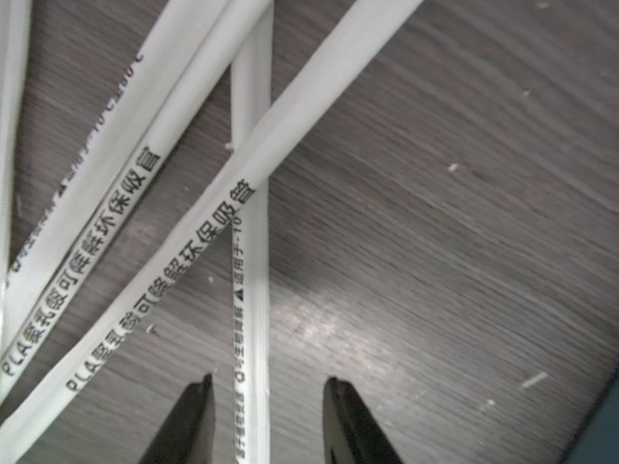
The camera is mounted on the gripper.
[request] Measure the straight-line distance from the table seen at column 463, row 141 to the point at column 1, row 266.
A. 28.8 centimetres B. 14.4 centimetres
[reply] B
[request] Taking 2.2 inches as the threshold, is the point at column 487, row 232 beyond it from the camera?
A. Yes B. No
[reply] A
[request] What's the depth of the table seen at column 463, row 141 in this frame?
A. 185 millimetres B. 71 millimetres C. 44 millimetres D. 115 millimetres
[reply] D
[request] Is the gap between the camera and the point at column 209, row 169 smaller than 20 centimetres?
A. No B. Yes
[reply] B
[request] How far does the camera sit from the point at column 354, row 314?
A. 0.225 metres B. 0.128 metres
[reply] B
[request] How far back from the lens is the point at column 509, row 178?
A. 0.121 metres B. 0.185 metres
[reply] A
